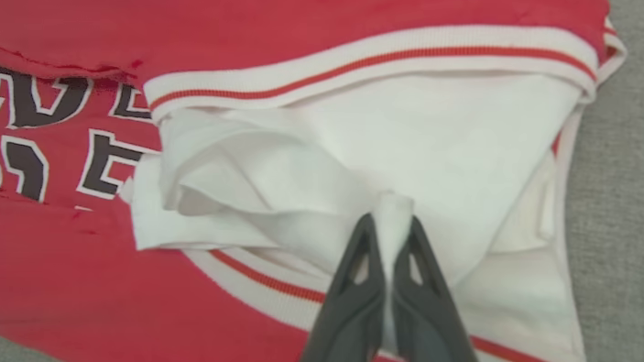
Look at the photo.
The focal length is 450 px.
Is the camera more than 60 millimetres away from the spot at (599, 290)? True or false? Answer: true
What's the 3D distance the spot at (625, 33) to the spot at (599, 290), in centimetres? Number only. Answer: 9.2
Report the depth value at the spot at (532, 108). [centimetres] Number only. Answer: 12.0
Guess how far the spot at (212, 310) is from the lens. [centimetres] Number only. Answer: 14.8
